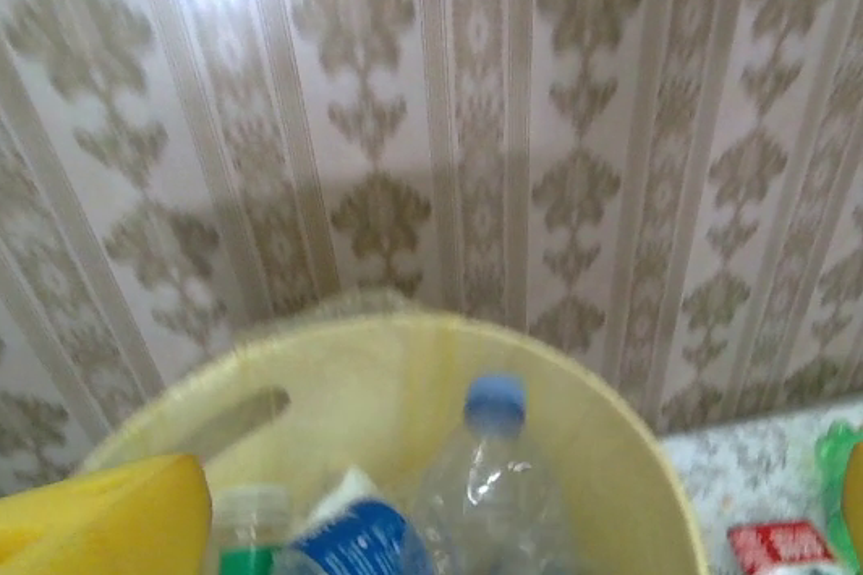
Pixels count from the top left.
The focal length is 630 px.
The off-center distance of the bin at pixel [392, 378] from the gripper centerline is 7.0 cm to the left.
Along the gripper's pointing direction, the bin at pixel [392, 378] lies ahead of the fingertips by 22.4 cm.
